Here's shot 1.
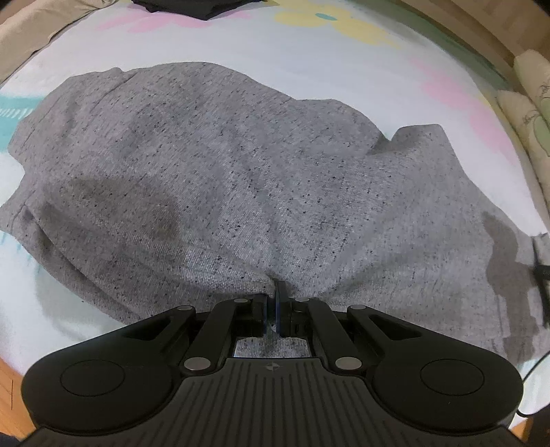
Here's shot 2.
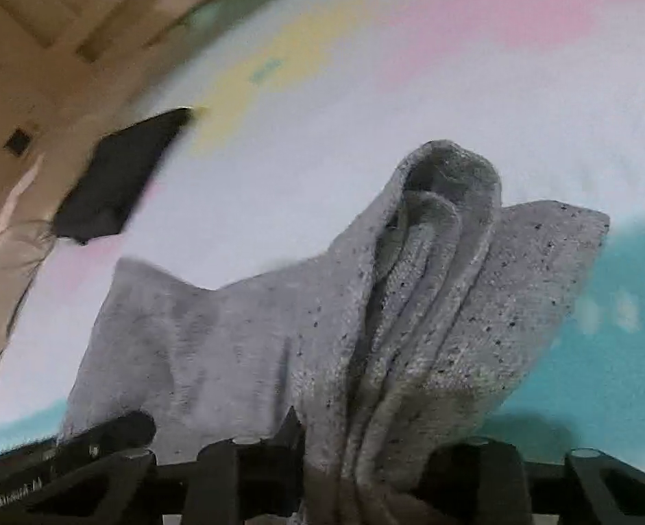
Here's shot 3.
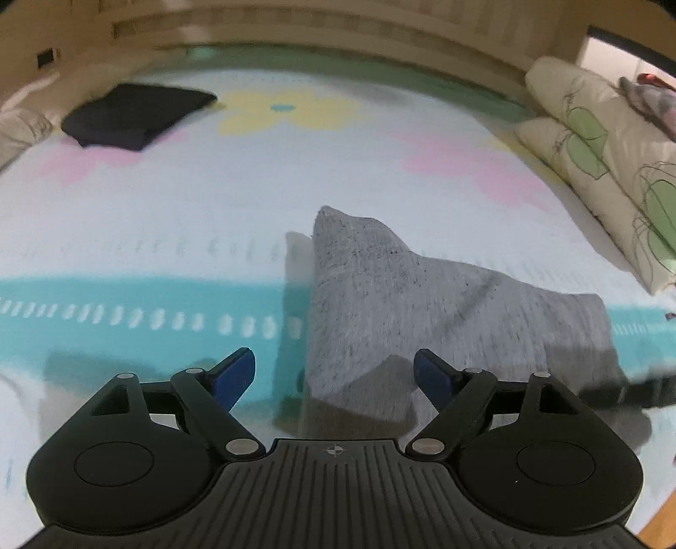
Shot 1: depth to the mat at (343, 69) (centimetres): 29.8
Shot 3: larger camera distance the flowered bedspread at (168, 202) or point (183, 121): point (183, 121)
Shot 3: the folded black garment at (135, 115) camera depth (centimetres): 37.4
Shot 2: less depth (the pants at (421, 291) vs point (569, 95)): pants at (421, 291)
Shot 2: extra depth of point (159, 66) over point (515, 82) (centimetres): 87.5
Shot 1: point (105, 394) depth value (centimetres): 4.3
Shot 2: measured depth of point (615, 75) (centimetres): 25.4
